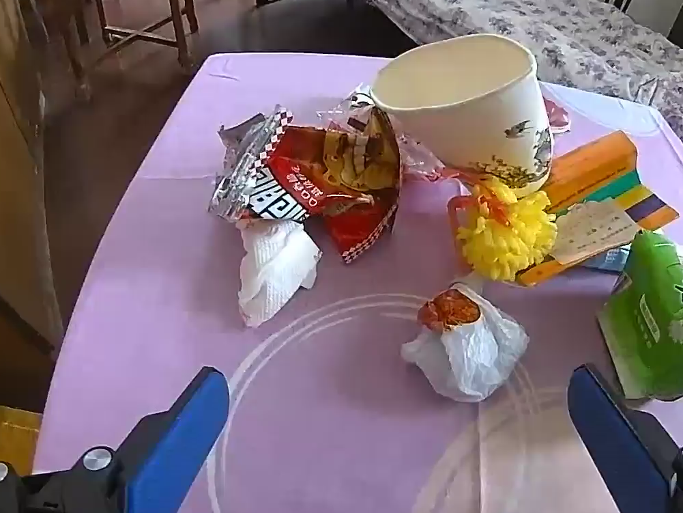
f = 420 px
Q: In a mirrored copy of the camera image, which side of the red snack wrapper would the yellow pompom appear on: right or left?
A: left
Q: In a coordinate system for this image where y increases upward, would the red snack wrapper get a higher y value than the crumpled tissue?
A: yes
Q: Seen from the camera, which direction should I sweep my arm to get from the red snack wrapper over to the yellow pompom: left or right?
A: right
